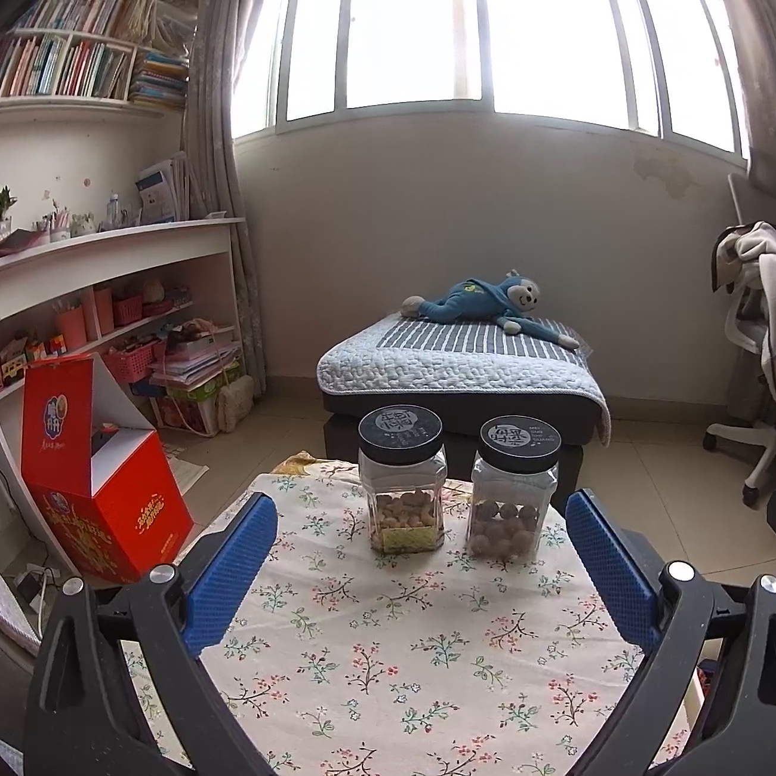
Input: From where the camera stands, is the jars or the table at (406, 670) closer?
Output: the table
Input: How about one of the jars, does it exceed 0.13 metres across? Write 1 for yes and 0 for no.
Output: 0
